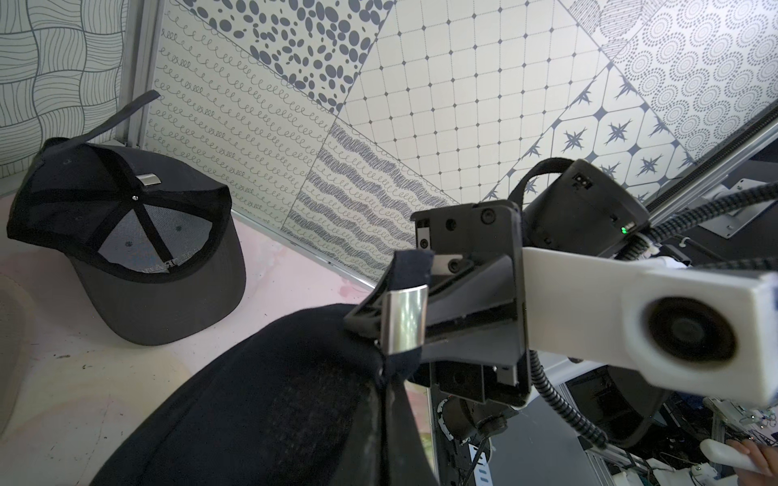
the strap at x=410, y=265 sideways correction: Right by 0.9 cm.
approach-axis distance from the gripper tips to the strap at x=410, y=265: 1.4 cm.
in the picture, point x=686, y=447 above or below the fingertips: Below.
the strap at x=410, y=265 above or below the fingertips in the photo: Above.
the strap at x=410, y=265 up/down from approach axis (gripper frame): Up by 4.0 cm.
